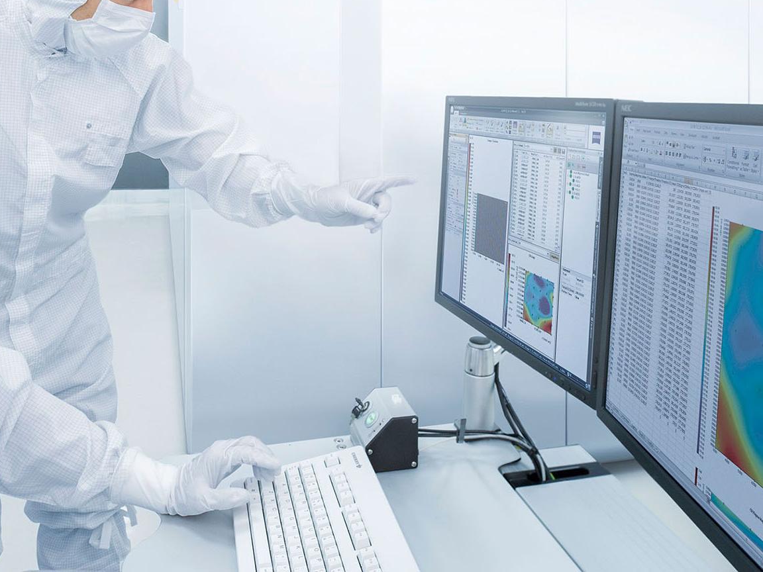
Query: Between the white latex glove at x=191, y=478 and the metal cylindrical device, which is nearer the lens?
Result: white latex glove
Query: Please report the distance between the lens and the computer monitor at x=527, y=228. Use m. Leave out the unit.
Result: 1.32
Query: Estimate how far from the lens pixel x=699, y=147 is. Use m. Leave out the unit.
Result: 0.99
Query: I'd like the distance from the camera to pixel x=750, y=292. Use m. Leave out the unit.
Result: 0.91
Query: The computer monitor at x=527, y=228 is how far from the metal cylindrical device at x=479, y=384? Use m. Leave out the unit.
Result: 0.26
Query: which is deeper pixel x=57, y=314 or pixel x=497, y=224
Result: pixel x=57, y=314
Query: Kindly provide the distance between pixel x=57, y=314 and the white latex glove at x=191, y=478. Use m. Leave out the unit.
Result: 0.54
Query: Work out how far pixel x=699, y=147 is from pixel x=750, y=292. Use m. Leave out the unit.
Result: 0.16
